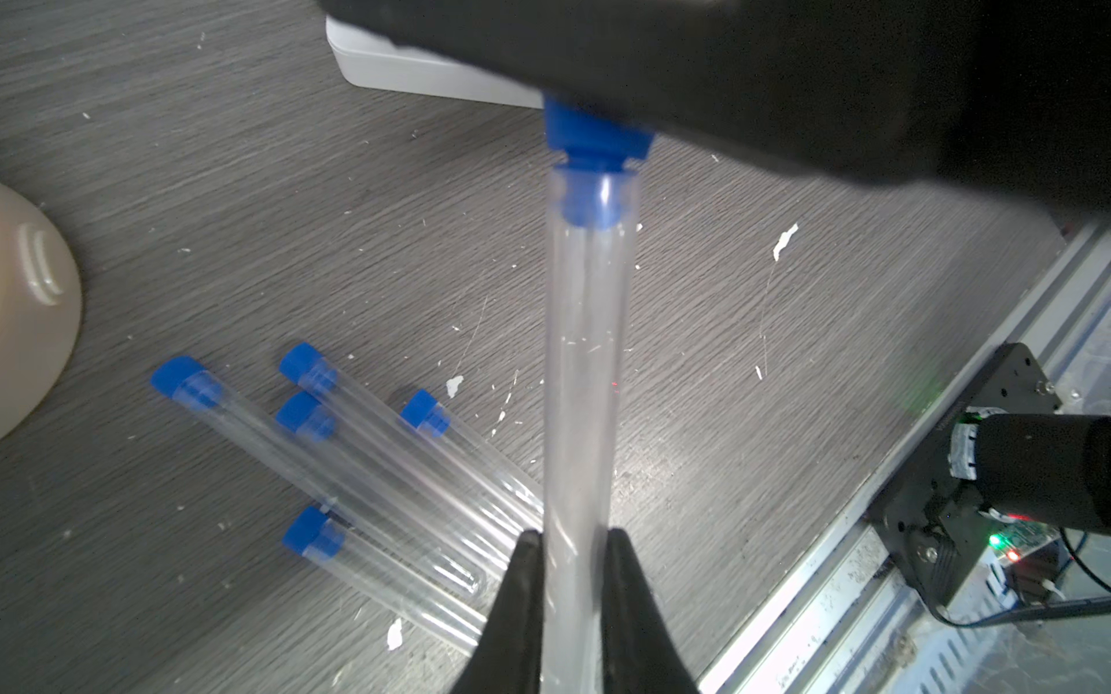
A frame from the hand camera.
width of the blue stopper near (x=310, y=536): 2.2 centimetres.
